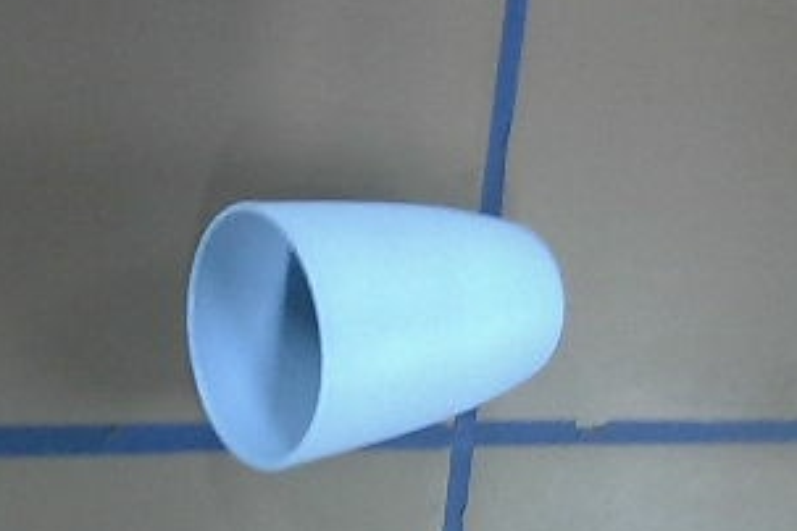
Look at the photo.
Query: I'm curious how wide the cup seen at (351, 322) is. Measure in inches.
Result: About 2.8 in
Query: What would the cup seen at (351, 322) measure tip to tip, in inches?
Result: About 4.6 in
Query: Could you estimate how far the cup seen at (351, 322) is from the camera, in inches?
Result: About 13.3 in
